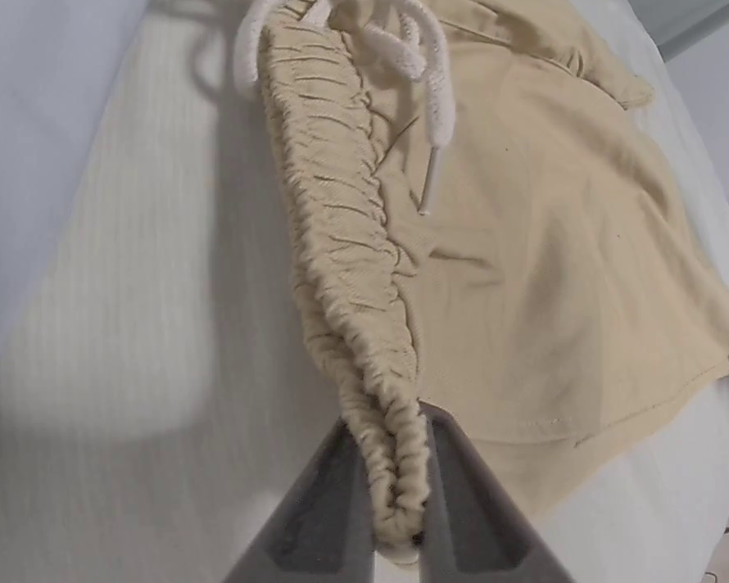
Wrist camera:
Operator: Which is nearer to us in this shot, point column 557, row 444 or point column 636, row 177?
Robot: Point column 557, row 444 is closer.
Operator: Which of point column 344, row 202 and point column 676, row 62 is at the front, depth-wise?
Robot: It looks like point column 344, row 202 is nearer.
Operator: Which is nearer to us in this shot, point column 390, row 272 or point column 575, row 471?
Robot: Closer: point column 390, row 272
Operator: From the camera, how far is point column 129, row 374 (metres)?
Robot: Around 0.089 m.
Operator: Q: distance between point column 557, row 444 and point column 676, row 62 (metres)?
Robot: Best guess: 2.275 m.
